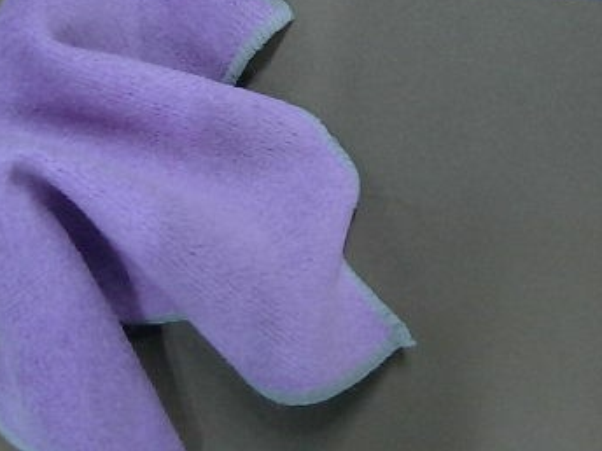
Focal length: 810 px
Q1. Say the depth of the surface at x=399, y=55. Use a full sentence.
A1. Looking through the camera, the surface at x=399, y=55 is about 287 mm away.

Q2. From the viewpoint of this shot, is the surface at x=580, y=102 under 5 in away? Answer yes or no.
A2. no

